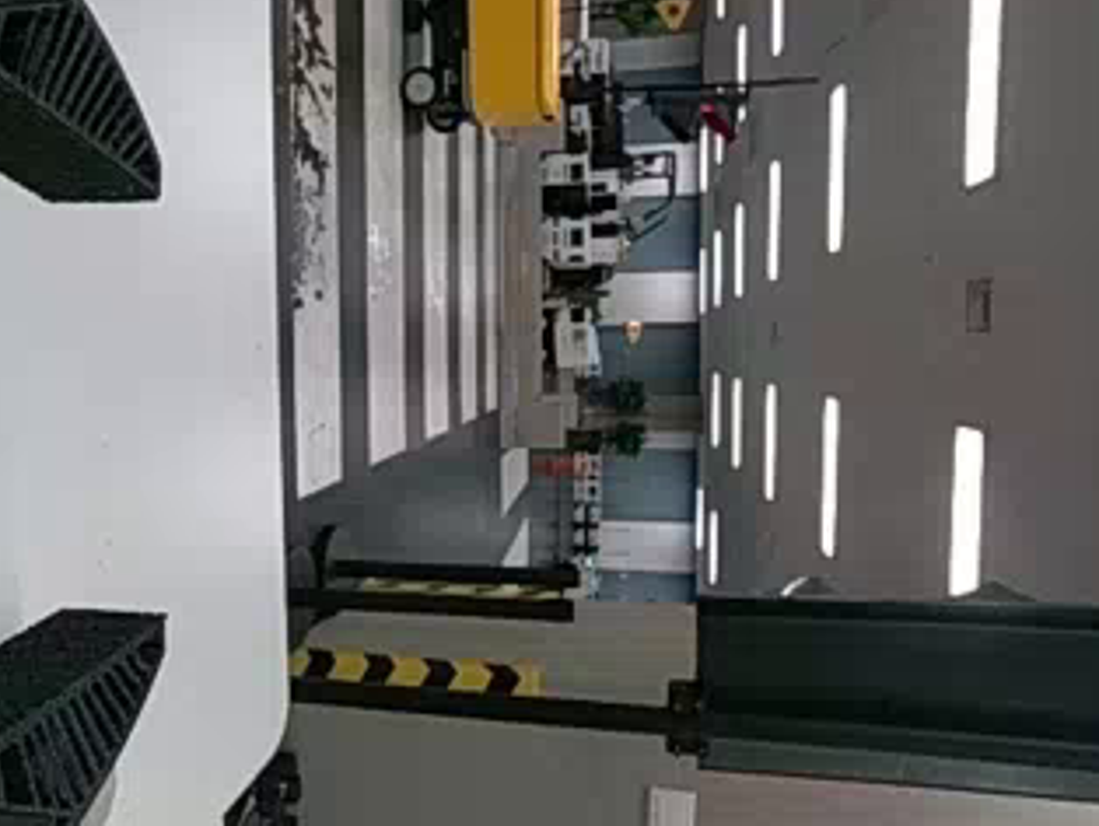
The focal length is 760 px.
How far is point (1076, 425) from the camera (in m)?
2.807
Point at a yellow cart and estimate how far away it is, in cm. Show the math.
Location: (488, 78)
Edge pixels: (432, 59), (558, 59)
Size in pixels = 558 - 432 = 126 px
Actual size: about 59.3 cm
Distance = focal length * actual size / size in pixels = 760 * 59.3 / 126 = 357.7 cm
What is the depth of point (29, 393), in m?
0.348
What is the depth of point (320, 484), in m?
2.649
